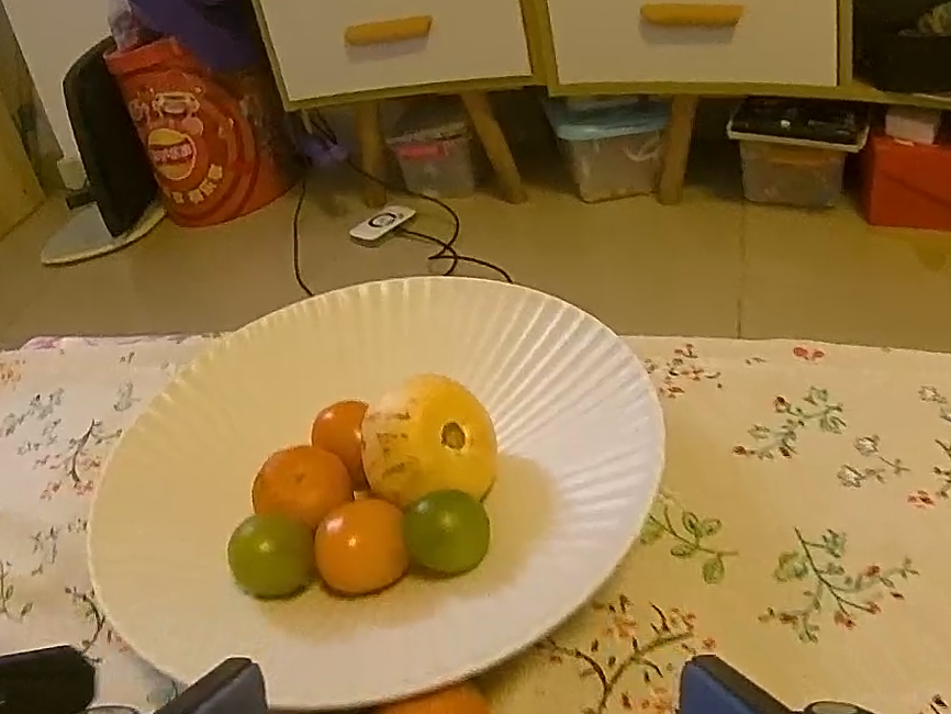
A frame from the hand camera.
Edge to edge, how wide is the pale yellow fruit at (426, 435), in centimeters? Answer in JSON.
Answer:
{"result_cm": 4.7}
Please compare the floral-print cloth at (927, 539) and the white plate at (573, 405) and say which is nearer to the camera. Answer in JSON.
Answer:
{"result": "floral-print cloth"}
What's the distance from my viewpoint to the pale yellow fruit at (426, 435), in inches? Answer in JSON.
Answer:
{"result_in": 11.0}
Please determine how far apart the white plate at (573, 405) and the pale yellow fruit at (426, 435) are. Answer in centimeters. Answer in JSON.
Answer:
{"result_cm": 6.0}
